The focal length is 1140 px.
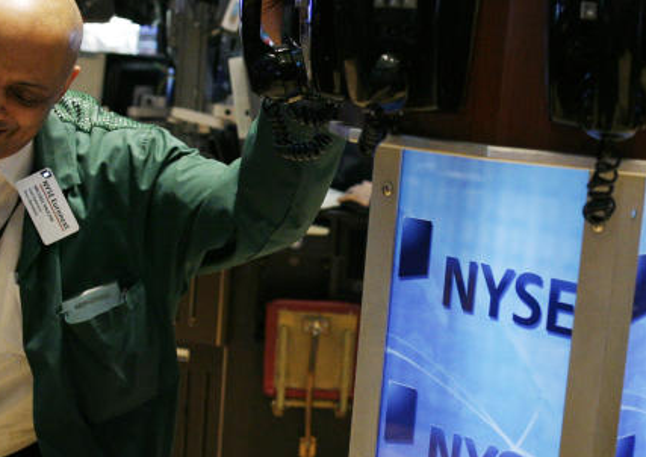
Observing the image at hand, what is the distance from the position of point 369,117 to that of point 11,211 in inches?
23.7

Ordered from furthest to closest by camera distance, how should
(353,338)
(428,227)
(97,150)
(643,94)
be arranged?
(353,338), (97,150), (428,227), (643,94)

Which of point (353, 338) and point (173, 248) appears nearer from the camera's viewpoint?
point (173, 248)

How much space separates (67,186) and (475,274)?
0.65 m

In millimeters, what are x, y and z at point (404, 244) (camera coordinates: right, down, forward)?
(112, 22, 1568)

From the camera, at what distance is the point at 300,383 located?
4.16m

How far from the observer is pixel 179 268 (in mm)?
1863

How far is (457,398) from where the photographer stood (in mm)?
1512

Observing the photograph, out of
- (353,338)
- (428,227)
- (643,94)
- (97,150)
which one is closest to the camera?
(643,94)

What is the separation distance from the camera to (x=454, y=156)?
4.92 ft

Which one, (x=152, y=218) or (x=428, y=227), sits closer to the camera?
(x=428, y=227)

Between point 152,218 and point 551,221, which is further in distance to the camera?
point 152,218

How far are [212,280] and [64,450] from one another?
2.46 m

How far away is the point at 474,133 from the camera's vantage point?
4.76 feet

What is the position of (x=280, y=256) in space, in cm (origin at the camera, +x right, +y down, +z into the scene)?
(-15, 10, 423)

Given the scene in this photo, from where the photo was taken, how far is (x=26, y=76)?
1647 millimetres

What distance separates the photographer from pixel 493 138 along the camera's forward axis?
4.69 ft

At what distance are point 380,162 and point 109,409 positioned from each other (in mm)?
582

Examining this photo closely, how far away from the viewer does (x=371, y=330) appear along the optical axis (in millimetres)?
1589

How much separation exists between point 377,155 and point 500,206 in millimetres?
207

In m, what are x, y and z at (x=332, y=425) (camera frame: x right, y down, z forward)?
(0.03, 0.75, 4.32)

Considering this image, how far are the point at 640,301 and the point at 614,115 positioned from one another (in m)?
0.26

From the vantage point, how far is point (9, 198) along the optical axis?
1.78 metres
